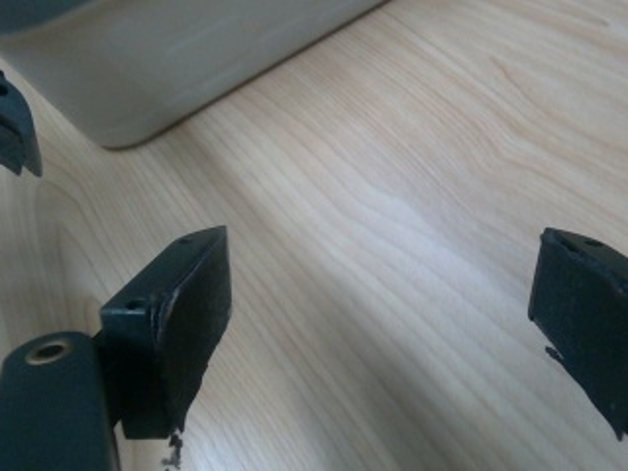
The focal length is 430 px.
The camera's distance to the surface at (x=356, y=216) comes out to 18.2 centimetres.
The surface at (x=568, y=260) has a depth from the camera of 8.2 centimetres.
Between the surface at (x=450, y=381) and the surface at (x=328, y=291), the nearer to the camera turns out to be the surface at (x=450, y=381).
